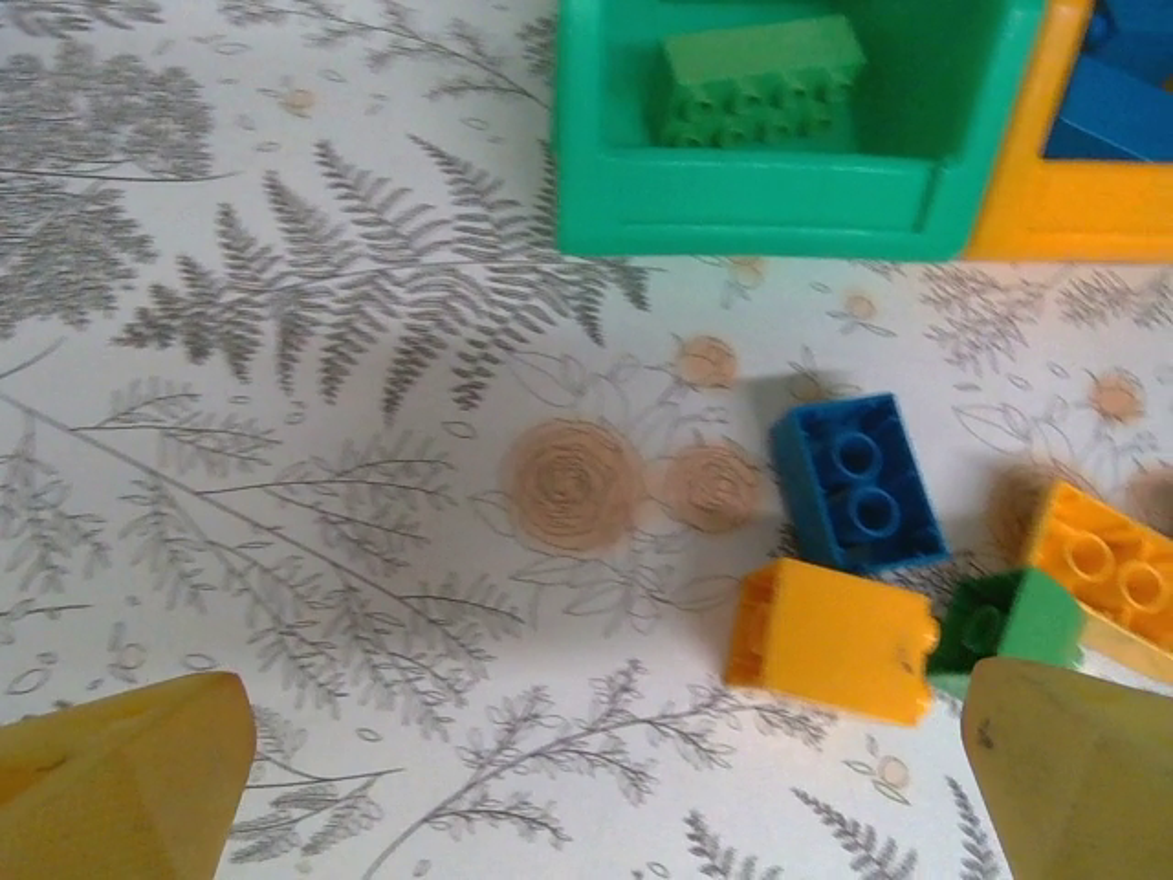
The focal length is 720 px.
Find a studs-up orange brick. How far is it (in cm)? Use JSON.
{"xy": [1109, 571], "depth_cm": 19.2}
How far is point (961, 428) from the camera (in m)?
0.225
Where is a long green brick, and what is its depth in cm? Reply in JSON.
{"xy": [761, 83], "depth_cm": 22.1}
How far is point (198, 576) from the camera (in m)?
0.188
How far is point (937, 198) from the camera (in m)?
0.200
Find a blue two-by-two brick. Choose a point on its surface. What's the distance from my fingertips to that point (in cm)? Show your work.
Where the fingertips would meet: at (606, 702), depth ≈ 9.4 cm
Blue two-by-two brick: at (858, 481), depth ≈ 19.5 cm
Forward = object depth - fingertip depth = 19.5 - 9.4 = 10.1 cm
Right of the fingertips ≈ 7.1 cm
Down from the fingertips ≈ -2.3 cm
Total distance = sqrt(forward^2 + right^2 + down^2) = sqrt(10.1^2 + 7.1^2 + (-2.3)^2) = 12.6 cm
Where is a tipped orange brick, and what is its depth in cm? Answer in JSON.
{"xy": [829, 640], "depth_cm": 16.8}
